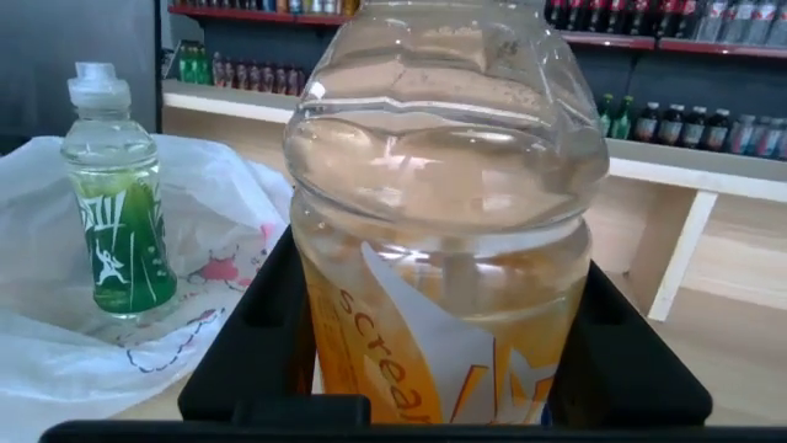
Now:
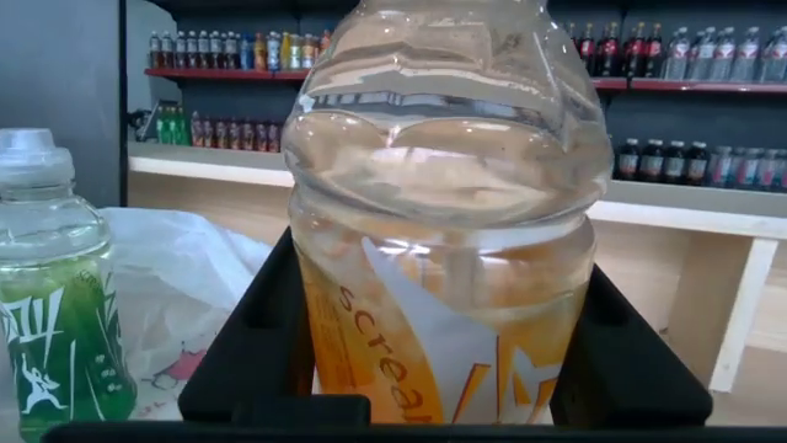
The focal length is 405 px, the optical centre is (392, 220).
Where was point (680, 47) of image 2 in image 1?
[717, 6]
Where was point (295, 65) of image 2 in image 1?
[317, 9]
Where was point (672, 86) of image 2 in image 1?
[702, 49]
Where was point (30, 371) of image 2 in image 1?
[102, 252]
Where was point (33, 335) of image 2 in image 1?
[105, 225]
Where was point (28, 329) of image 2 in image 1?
[101, 220]
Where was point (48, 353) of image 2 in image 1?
[115, 240]
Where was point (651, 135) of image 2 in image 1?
[673, 100]
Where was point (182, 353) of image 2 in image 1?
[210, 259]
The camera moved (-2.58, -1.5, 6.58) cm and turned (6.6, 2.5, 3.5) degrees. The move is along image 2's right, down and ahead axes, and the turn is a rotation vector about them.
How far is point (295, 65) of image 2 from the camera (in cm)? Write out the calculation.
In image 1: (317, 9)
Lens distortion: small
Corrected for the turn = (317, 9) rotated by (-6.6, -2.5, -3.5) degrees = (292, 69)
Disparity in y = 69 - 65 = 4 px, too small to triangulate
Depth: about 173.0 cm
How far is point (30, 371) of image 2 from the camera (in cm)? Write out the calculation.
In image 1: (102, 252)
Lens distortion: small
Corrected for the turn = (102, 252) rotated by (-6.6, -2.5, -3.5) degrees = (73, 321)
Disparity in y = 321 - 371 = -50 px
Pixels from centre = 321 - 220 = 101 px
Depth = (focal length * move down - pixels from centre * move ahead) / disparity = (405 * (-1.5) - 101 * 6.58) / (-50) = (-607.5 - 664.58) / (-50) = -1272.08 / (-50) = 25.4 cm
